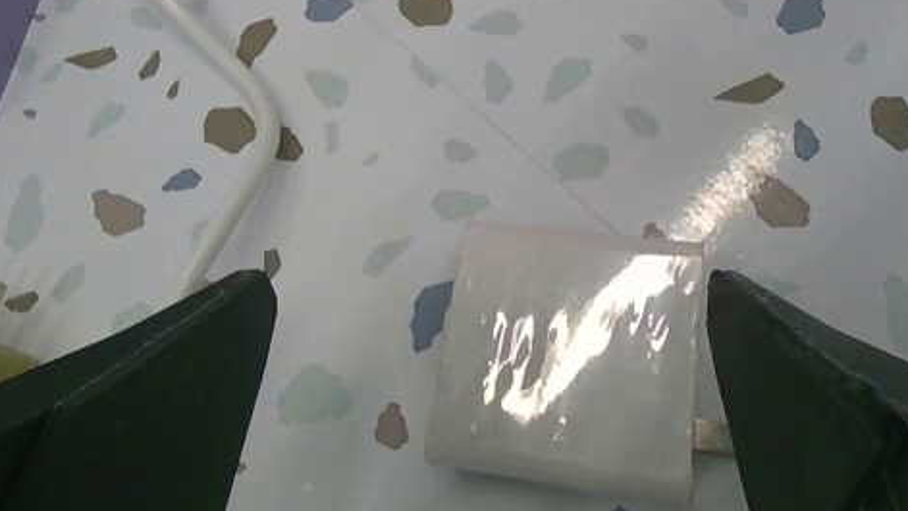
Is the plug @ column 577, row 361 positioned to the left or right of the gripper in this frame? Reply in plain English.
To bring the tool in line with the plug @ column 577, row 361, nudge it right.
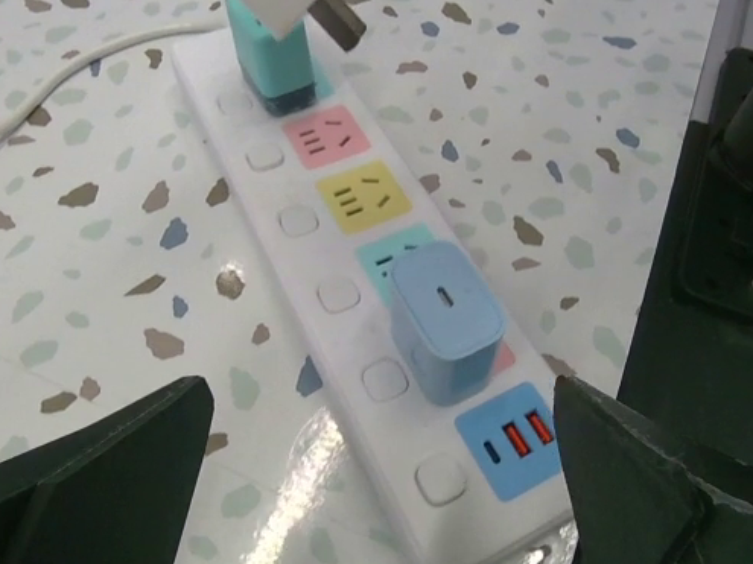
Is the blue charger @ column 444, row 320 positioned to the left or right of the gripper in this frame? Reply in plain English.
To bring the tool in line with the blue charger @ column 444, row 320, nudge it right.
